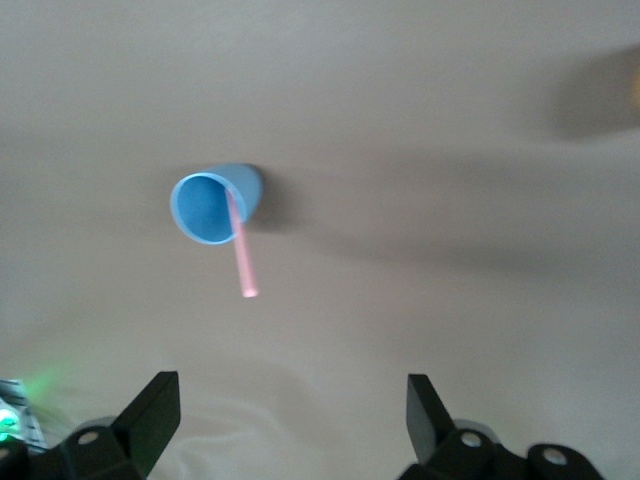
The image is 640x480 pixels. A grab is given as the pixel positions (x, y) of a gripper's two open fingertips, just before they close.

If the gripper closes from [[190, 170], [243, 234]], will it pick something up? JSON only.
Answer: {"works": true}

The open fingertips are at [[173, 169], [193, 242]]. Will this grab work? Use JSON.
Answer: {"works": false, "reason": "slips"}

